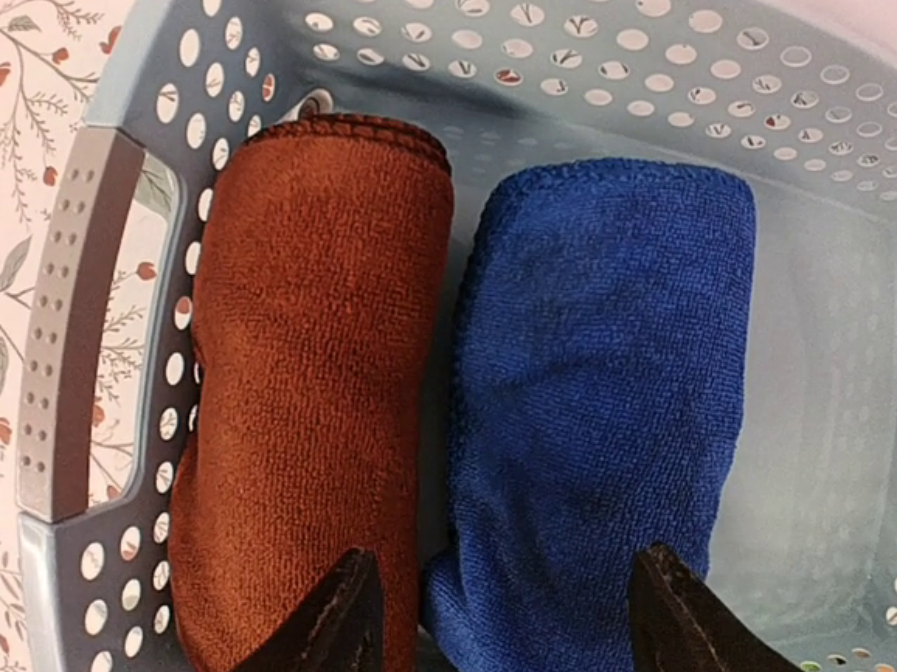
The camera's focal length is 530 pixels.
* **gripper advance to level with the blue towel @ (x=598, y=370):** 1.1 in.
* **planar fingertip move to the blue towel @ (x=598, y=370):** 0.8 in to the right, 1.1 in up.
